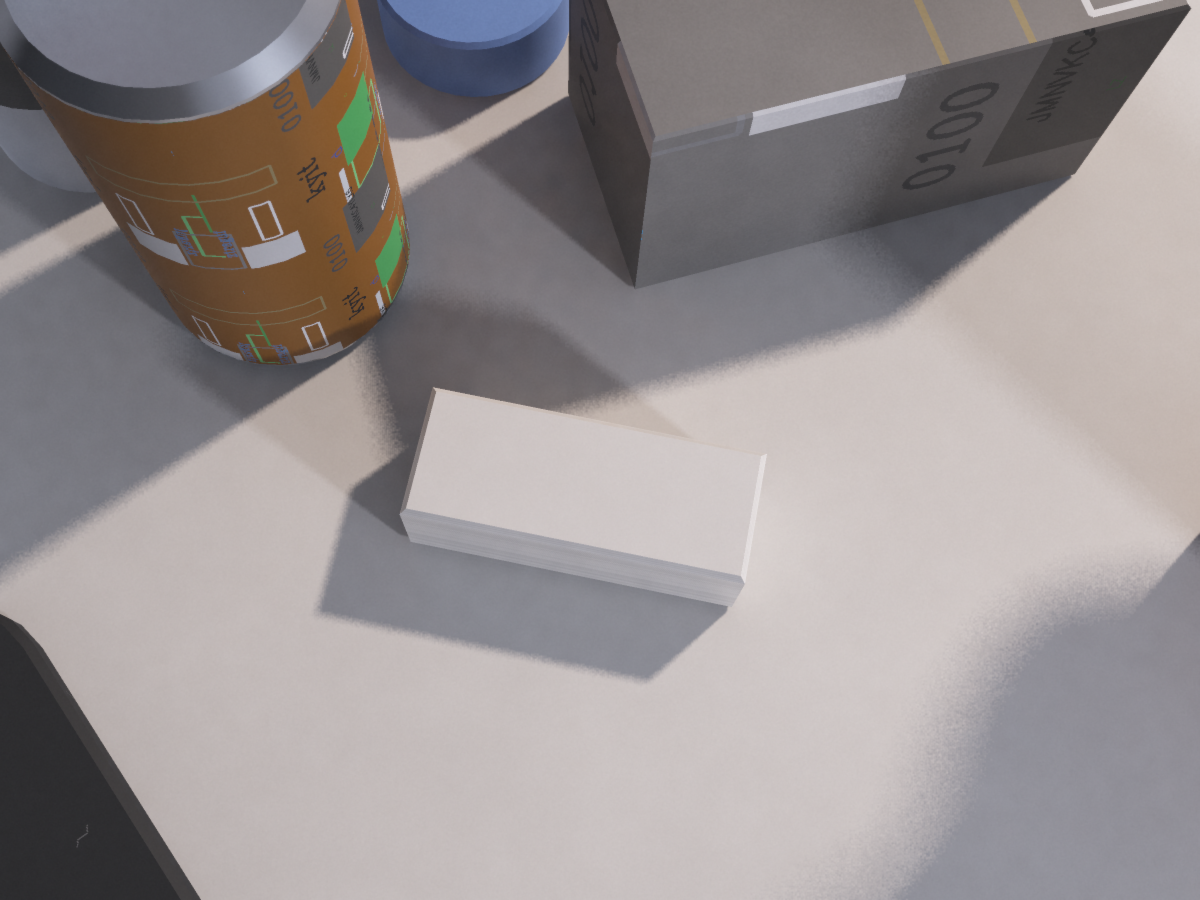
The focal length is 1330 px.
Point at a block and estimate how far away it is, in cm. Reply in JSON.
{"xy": [584, 497], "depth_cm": 31.1}
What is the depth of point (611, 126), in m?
0.330
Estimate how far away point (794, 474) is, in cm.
34.4
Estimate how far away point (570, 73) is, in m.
0.366
